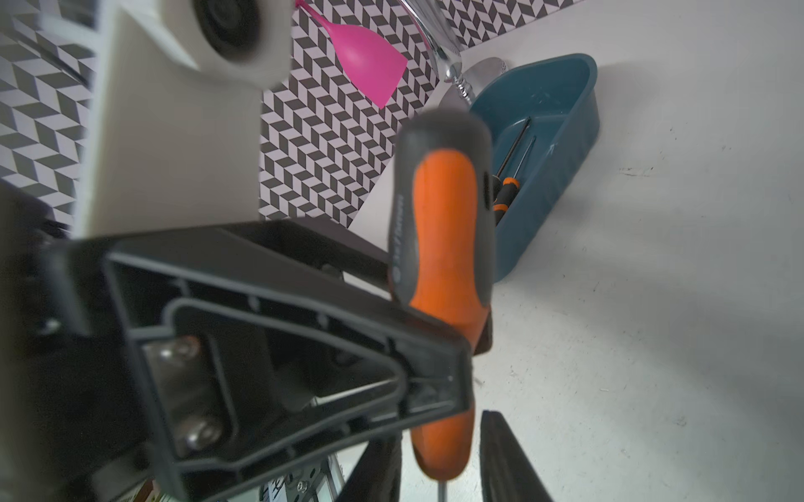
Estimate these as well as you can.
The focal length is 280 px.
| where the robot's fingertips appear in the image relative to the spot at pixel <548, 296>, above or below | Below. |
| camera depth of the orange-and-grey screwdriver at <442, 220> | 59 millimetres. |
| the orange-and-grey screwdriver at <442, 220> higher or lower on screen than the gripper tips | Higher. |
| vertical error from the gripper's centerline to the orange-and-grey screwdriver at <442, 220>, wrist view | 69 millimetres up. |
